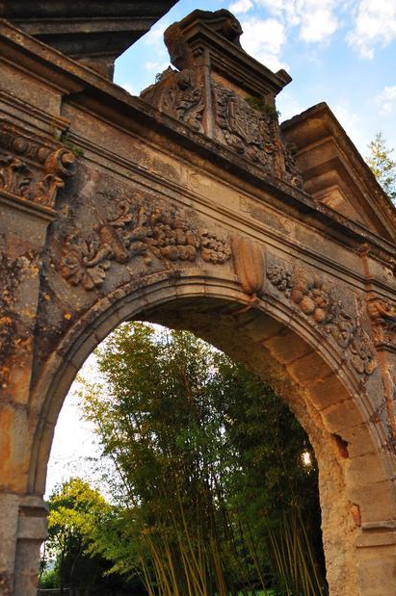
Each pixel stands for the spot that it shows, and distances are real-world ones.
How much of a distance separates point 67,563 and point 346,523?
24.7m

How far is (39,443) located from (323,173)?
13.2ft

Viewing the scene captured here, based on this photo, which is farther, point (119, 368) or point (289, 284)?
point (119, 368)

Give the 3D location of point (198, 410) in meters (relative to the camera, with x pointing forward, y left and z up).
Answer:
(9.14, -0.02, -1.77)

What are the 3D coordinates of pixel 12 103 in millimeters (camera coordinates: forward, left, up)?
(3260, 1010, 1057)

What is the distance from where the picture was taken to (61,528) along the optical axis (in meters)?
25.6

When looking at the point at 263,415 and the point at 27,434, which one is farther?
the point at 263,415

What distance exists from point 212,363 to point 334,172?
4.46 m

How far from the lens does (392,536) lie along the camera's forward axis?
4.28 metres

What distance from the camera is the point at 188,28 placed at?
508cm

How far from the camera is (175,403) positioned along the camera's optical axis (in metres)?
9.06

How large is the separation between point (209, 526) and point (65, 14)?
25.8ft

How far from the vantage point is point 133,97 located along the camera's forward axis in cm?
387

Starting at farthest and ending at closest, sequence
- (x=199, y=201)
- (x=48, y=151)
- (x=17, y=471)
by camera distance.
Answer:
(x=199, y=201) > (x=48, y=151) > (x=17, y=471)

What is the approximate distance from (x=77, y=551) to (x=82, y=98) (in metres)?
26.1

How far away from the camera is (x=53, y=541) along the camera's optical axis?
1066 inches

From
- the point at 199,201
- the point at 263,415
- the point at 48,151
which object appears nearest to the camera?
the point at 48,151

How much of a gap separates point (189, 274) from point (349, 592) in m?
2.69

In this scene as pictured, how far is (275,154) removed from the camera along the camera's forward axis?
5.20 meters

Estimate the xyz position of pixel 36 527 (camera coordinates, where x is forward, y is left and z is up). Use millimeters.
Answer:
(2596, 722, -1023)

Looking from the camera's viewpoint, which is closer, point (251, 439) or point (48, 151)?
point (48, 151)

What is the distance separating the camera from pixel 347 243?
5.40 metres

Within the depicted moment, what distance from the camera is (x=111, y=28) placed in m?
4.03
